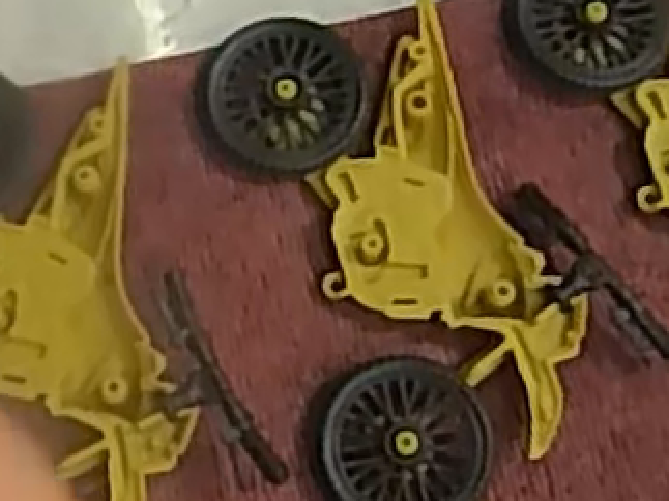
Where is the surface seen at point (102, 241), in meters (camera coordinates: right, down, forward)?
(-0.051, -0.002, 0.302)

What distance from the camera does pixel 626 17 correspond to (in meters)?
0.34

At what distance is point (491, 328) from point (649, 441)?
0.04 metres

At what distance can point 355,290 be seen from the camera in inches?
12.28

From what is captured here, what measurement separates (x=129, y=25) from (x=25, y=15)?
0.03 meters

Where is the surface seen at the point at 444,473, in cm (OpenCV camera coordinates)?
(2.3, 4.7, 30.2)

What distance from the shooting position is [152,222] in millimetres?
313

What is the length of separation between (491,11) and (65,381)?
0.14 m

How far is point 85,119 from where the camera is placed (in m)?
0.31

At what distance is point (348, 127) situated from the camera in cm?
31.9

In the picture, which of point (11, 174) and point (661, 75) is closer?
point (11, 174)

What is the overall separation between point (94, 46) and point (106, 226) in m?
0.05

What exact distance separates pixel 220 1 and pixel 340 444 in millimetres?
112

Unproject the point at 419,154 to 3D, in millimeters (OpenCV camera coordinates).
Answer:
(19, -22, 321)

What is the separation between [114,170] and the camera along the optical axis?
12.02 inches

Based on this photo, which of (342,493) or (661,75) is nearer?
(342,493)

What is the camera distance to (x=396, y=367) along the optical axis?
1.001 ft

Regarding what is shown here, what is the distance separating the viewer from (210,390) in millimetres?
293

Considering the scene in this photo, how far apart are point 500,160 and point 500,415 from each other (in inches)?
2.33

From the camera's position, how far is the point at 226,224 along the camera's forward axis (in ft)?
1.04
